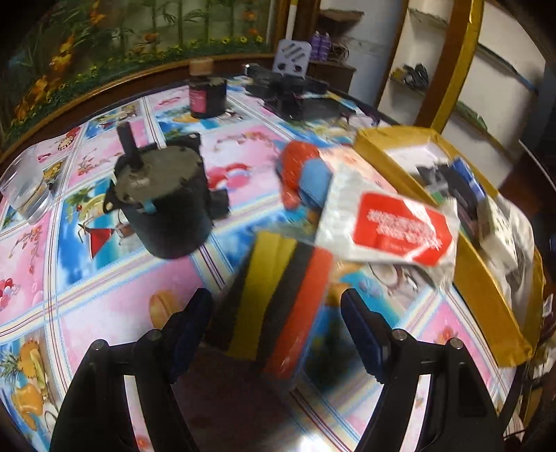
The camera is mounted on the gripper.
i need the depth for pixel (336, 216)
Tell me briefly.
=> Looking through the camera, pixel (336, 216) is about 13.9 centimetres away.
Estimate how far from the lens pixel (293, 73) is. Tell me briefly.
=> The distance between the lens and pixel (293, 73) is 29.5 centimetres.
Let me check the distance from pixel (438, 204) to pixel (336, 216). Tell me briefly.
=> Going straight from pixel (438, 204) to pixel (336, 216) covers 9.8 centimetres.
How far apart, point to point, are pixel (293, 73) and pixel (235, 363)? Tell me briefly.
=> A straight line from pixel (293, 73) to pixel (235, 363) would be 40.5 centimetres long.
From the camera, how far is pixel (207, 212)? Tell me briefly.
=> Looking through the camera, pixel (207, 212) is about 13.7 centimetres away.
